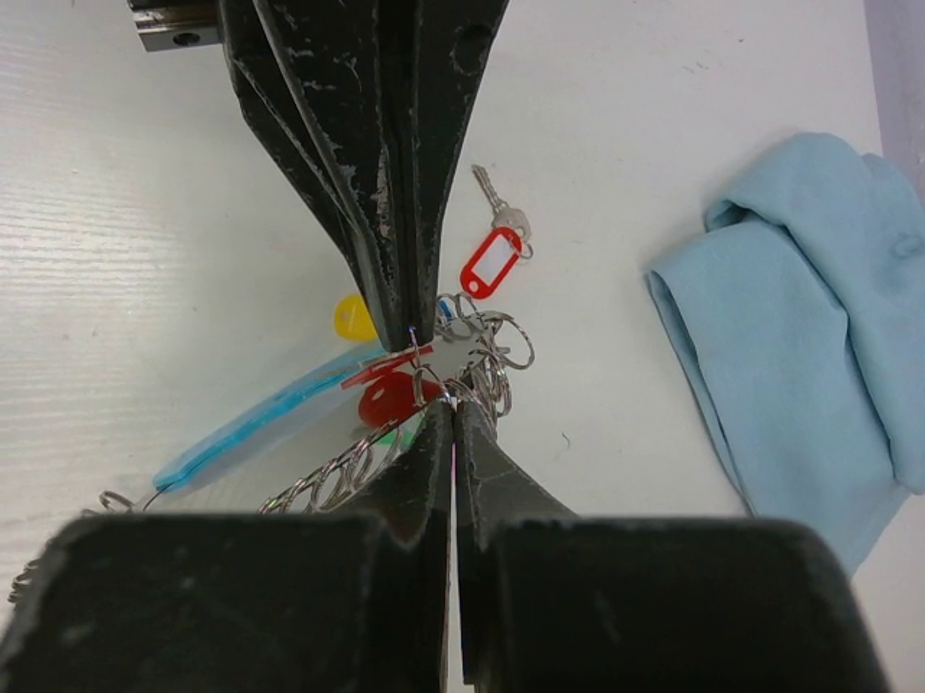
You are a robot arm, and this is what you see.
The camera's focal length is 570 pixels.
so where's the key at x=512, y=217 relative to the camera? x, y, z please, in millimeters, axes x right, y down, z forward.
29, -77, 329

